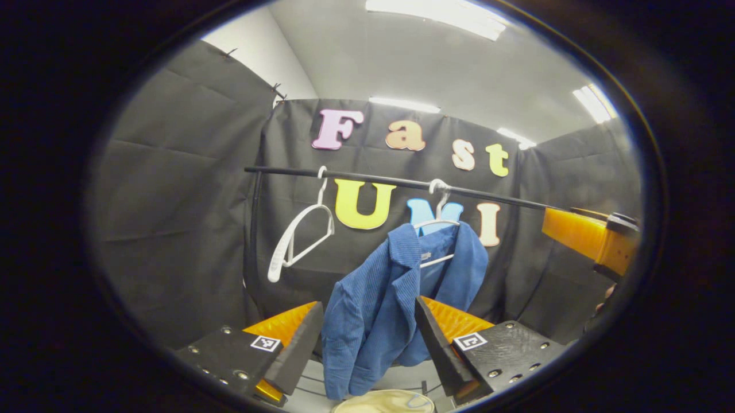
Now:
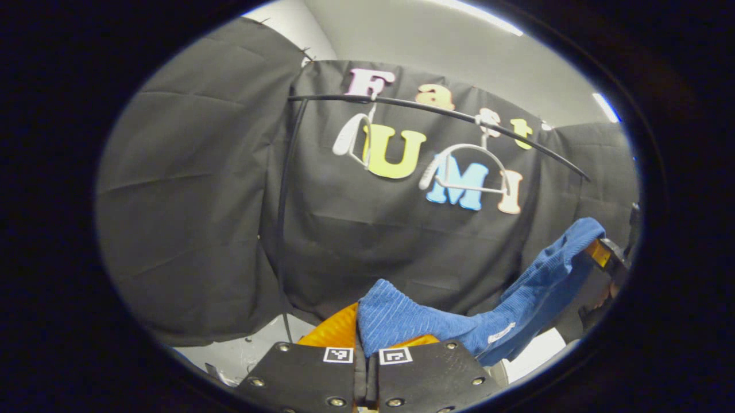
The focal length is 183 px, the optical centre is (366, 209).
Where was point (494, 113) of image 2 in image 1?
[467, 143]
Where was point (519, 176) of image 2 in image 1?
[496, 207]
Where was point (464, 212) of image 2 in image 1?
hidden
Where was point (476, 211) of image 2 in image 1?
hidden
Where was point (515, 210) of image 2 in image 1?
[495, 241]
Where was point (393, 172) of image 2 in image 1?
[366, 223]
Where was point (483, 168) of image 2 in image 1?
[458, 207]
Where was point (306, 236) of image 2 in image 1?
[288, 286]
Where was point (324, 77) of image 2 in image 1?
[294, 121]
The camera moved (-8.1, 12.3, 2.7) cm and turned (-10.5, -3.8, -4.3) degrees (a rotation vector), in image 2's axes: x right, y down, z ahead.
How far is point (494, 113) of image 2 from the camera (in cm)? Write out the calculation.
Match in image 1: (467, 143)
Lens distortion: too large to triangulate
Depth by eye ~ 82.9 cm
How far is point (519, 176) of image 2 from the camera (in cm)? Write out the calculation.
Match in image 1: (496, 207)
Lens distortion: too large to triangulate
Depth by eye ~ 79.8 cm
